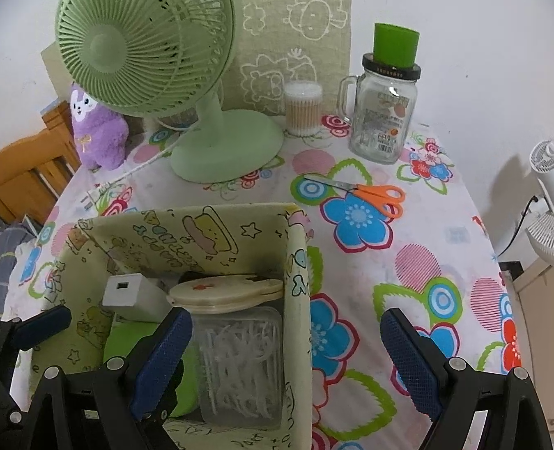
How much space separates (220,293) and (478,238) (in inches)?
11.71

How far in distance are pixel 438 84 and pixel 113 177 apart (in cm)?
59.8

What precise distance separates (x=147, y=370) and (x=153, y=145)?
437 mm

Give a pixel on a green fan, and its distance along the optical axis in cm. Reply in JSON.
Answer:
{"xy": [144, 46], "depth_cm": 14.4}

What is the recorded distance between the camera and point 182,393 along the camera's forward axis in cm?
14.1

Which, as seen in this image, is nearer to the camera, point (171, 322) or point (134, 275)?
point (171, 322)

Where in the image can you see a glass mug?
(382,124)

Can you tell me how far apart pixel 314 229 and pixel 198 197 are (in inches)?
5.98

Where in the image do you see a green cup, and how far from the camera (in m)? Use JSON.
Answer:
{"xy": [395, 44], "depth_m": 0.200}

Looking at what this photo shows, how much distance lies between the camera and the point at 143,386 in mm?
60

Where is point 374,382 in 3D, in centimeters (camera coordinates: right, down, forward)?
(7.9, 12.8, 16.7)

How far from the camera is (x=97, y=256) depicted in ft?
0.62

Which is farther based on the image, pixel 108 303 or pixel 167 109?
pixel 167 109

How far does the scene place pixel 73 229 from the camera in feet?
0.55

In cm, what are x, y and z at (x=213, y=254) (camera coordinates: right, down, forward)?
(-4.9, 2.2, 19.2)

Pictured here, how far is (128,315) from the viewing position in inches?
6.38

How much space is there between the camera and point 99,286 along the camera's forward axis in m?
0.19

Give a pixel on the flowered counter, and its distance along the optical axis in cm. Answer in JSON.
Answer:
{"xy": [431, 255], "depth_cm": 23.2}

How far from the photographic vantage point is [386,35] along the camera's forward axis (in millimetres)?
197

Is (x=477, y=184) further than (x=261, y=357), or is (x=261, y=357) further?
(x=477, y=184)

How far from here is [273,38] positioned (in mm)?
318
